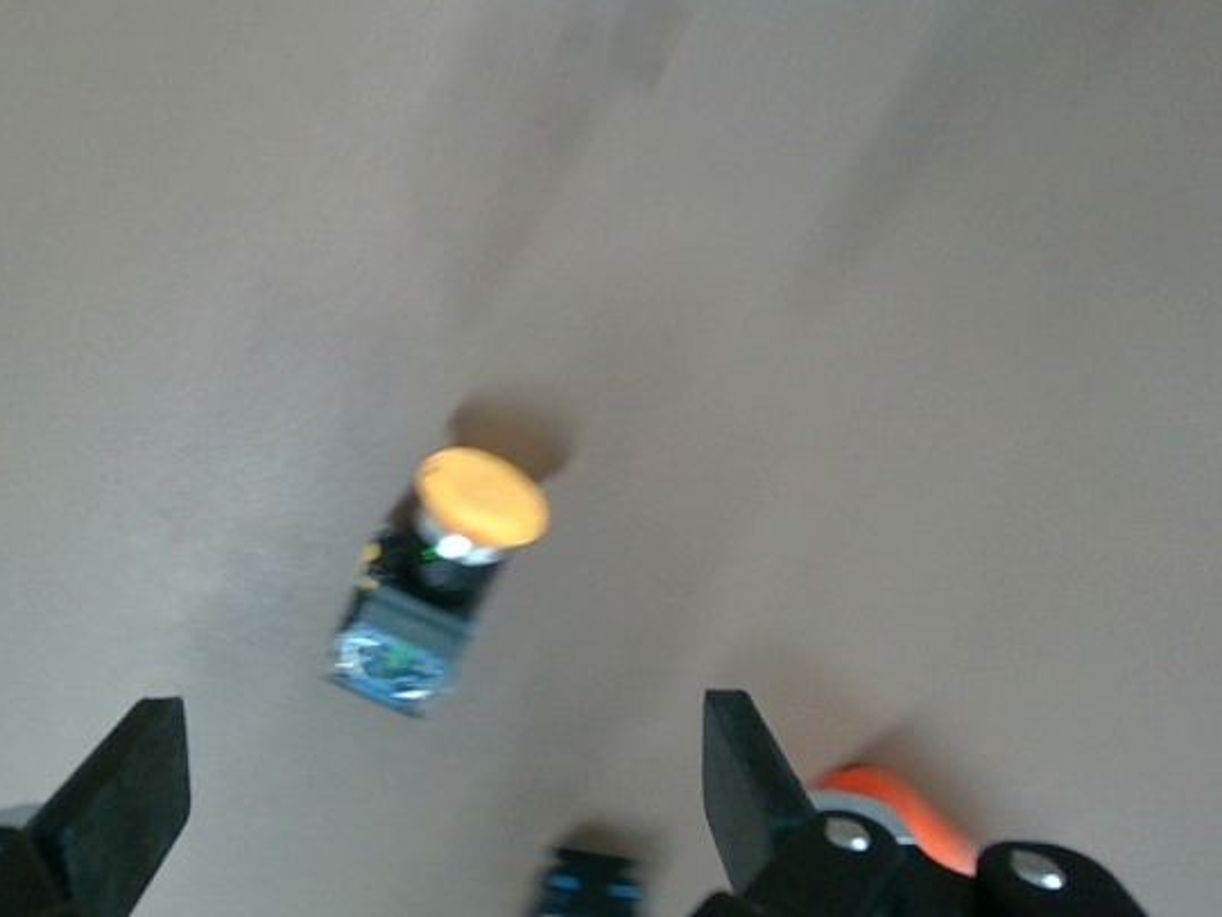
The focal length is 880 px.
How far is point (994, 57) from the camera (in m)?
0.226
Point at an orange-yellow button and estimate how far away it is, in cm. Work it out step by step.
Location: (476, 492)
Edges: (421, 468), (545, 530)
Size in the image = sqrt((545 - 421)**2 + (530 - 468)**2) = 139 px
Actual size ~ 3.9 cm
Depth = focal length * actual size / size in the image = 880 * 3.9 / 139 = 24.7 cm
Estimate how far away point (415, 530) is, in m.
0.251
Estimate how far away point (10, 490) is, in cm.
27.8
